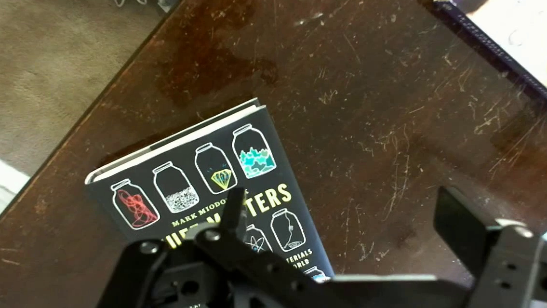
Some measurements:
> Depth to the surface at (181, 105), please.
Roughly 0.276 m
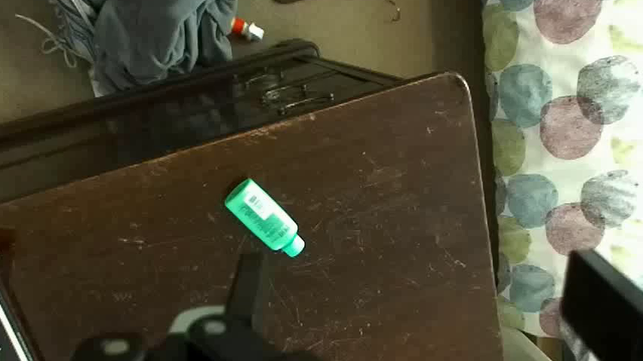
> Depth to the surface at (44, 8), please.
Roughly 1.230 m
